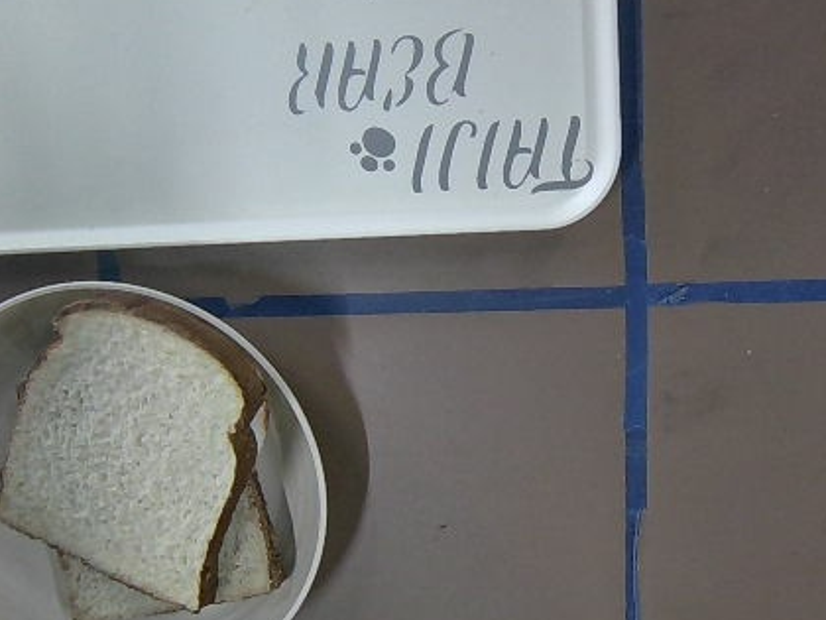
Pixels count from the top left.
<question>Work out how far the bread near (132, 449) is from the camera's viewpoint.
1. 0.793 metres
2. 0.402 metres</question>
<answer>2. 0.402 metres</answer>
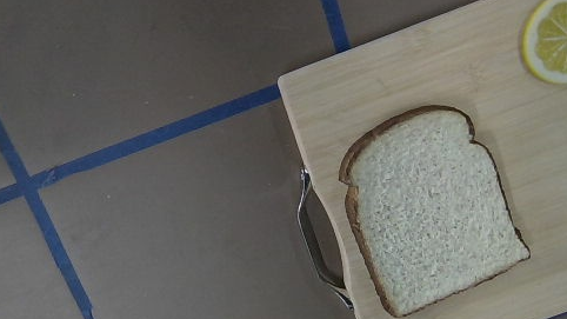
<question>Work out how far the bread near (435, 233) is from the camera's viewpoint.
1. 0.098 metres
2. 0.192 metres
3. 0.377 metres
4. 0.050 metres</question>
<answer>3. 0.377 metres</answer>
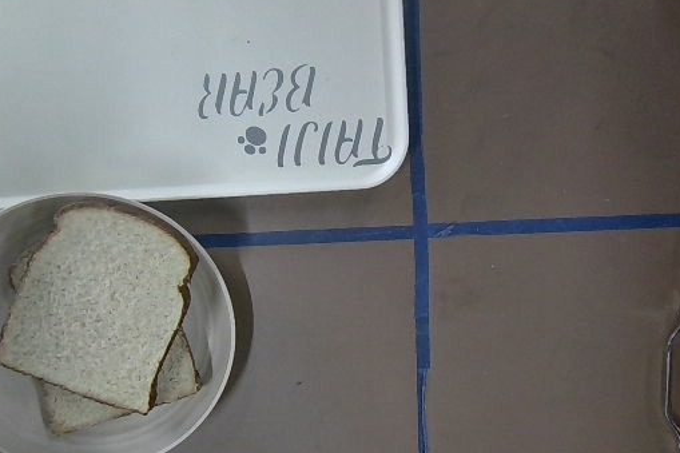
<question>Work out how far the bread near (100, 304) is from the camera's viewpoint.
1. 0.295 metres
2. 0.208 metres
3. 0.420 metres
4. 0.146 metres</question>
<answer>3. 0.420 metres</answer>
